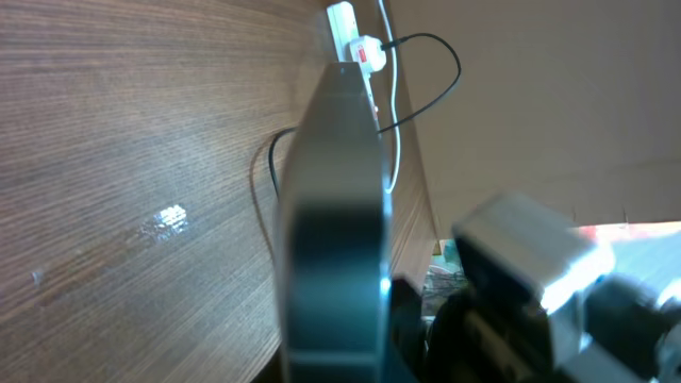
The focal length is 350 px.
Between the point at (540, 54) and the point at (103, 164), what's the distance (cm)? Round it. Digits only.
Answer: 84
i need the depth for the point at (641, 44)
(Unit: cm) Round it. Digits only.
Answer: 69
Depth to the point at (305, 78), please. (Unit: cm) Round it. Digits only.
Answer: 41
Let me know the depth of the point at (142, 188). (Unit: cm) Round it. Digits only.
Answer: 21
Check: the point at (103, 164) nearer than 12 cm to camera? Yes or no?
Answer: no
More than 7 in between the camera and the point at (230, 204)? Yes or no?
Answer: yes
